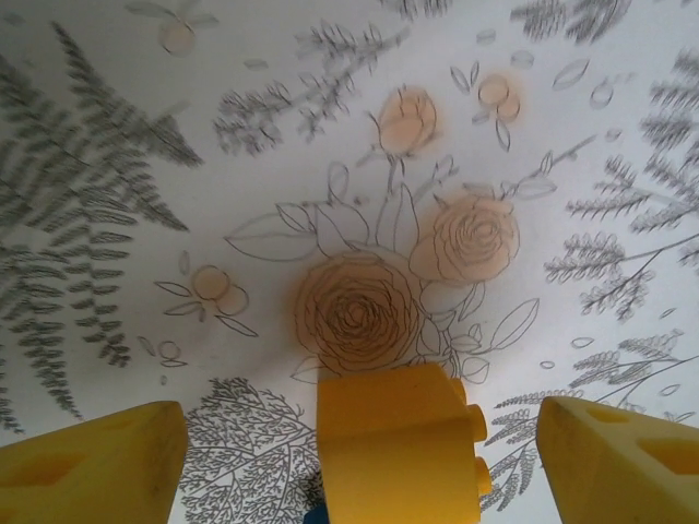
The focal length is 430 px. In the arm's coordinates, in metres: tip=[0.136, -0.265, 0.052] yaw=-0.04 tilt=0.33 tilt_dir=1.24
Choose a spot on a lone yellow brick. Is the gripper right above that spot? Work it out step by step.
Lone yellow brick: pixel (393, 437)
Where the gripper would land: (348, 357)
Error right in the image ≈ 0.008 m
Error up in the image ≈ -0.009 m
Image right, in the arm's axes = (cos(yaw), sin(yaw)) = (cos(-0.04), sin(-0.04)) = (0.999, -0.040)
Image up, in the arm's axes = (-sin(yaw), cos(yaw)) = (0.040, 0.999)
Move = error right · image right + error up · image up = 0.008 · (0.999, -0.040) + (-0.009) · (0.040, 0.999) = (0.008, -0.009) m
Goal = tip + move = (0.136, -0.265) + (0.008, -0.009) = (0.144, -0.274) m
Distance to move = √(0.008² + (-0.009)²) = 0.012 m
Lined up (within 0.02 m)? 0.012 < 0.02, so yes
